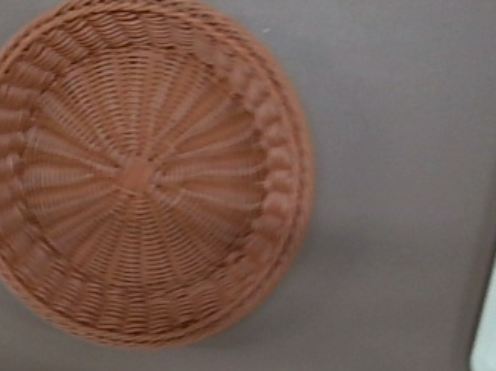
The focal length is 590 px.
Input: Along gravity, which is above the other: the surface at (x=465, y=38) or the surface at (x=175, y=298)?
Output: the surface at (x=175, y=298)
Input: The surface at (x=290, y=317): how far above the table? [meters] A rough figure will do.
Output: about 0.00 metres
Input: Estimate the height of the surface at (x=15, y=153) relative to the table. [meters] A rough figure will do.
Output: about 0.02 metres
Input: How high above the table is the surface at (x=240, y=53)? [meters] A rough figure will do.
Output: about 0.06 metres
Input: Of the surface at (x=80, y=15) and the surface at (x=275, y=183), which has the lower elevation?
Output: the surface at (x=275, y=183)
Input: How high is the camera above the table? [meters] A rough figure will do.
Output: about 0.53 metres
